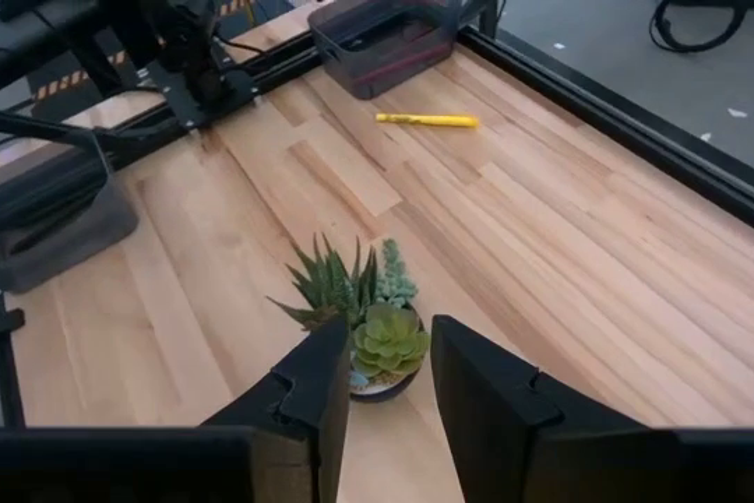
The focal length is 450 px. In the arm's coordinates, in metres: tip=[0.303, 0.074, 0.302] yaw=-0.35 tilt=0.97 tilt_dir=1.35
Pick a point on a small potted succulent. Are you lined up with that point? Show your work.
Small potted succulent: at (370, 295)
Spot straight below the gripper: (436, 493)
Offset right in the image ≈ -0.039 m
Offset up in the image ≈ 0.144 m
Image right, in the arm's axes = (cos(yaw), sin(yaw)) = (cos(-0.35), sin(-0.35)) = (0.939, -0.343)
Image up, in the arm's axes = (-sin(yaw), cos(yaw)) = (0.343, 0.939)
Move = offset right × image right + offset up × image up = -0.039 × (0.939, -0.343) + 0.144 × (0.343, 0.939) = (0.013, 0.149) m
New position = tip + move = (0.303, 0.074) + (0.013, 0.149) = (0.316, 0.223) m
Distance to move = √(0.013² + 0.149²) = 0.150 m
Lined up (within 0.02 m)? 0.150 ≥ 0.02, so no
